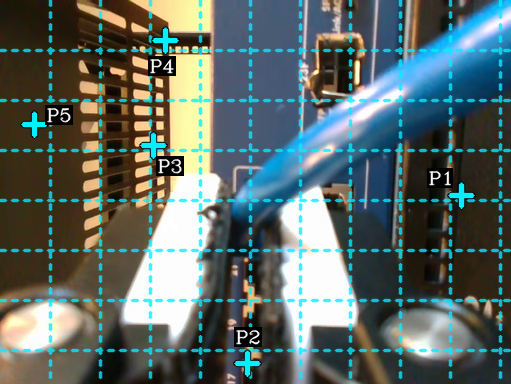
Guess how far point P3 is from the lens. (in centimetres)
48.9 cm
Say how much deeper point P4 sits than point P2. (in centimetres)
38.4 cm
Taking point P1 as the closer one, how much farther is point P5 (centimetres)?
19.1 cm
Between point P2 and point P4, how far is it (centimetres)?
44.3 cm
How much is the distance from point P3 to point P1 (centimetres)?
42.0 cm
